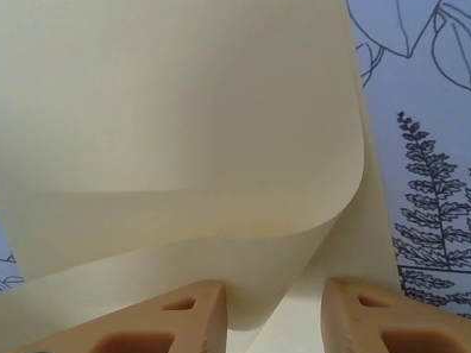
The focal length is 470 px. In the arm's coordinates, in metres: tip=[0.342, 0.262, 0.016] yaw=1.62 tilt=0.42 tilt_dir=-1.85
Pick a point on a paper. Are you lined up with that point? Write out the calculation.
Paper: pixel (134, 29)
Where the gripper would land: (280, 298)
Offset right in the picture ~ -0.030 m
Offset up in the picture ~ 0.053 m
Picture right, in the arm's axes = (cos(yaw), sin(yaw)) = (cos(1.62), sin(1.62)) = (-0.049, 0.999)
Picture up, in the arm's axes = (-sin(yaw), cos(yaw)) = (-0.999, -0.049)
Move = offset right * picture right + offset up * picture up = -0.030 * (-0.049, 0.999) + 0.053 * (-0.999, -0.049) = (-0.051, -0.033) m
Goal = tip + move = (0.342, 0.262) + (-0.051, -0.033) = (0.291, 0.229) m
Length of the move = sqrt((-0.051)**2 + (-0.033)**2) = 0.061 m
Lined up (within 0.02 m)? 0.061 >= 0.02, so no
